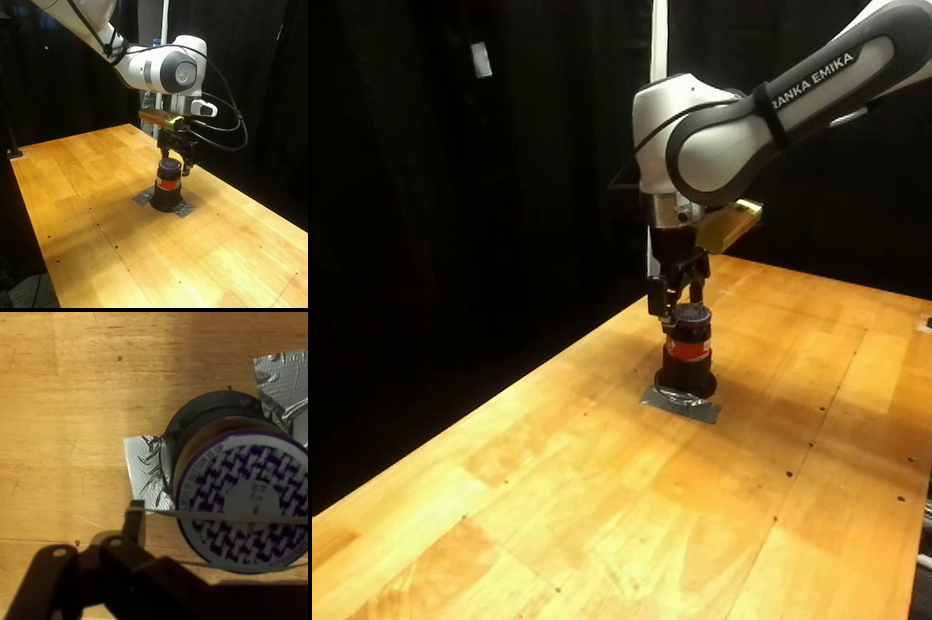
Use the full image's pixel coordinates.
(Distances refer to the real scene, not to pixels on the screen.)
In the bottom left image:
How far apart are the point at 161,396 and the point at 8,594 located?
0.24 meters

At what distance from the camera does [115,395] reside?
0.26 metres

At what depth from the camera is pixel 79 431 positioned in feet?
0.89

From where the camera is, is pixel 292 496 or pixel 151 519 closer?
pixel 292 496

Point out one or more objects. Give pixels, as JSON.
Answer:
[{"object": "pale rubber band", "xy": [229, 518]}]

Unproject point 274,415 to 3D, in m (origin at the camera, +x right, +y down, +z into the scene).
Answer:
(0.095, -0.040, 0.242)

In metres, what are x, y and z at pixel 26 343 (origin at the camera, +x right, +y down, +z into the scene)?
(-0.102, -0.099, 0.260)

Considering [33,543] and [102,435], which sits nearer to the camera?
[102,435]

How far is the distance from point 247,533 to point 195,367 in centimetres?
15.4

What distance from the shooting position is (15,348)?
26.2 cm

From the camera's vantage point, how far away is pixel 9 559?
1.001 feet

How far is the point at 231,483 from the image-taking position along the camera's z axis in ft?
0.44

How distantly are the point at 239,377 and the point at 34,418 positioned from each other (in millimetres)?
174

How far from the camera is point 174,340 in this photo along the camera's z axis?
24.4 centimetres

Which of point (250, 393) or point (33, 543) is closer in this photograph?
point (250, 393)

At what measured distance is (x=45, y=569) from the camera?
0.329 ft

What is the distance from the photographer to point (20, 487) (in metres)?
0.29

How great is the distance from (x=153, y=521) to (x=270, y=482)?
16.4 cm
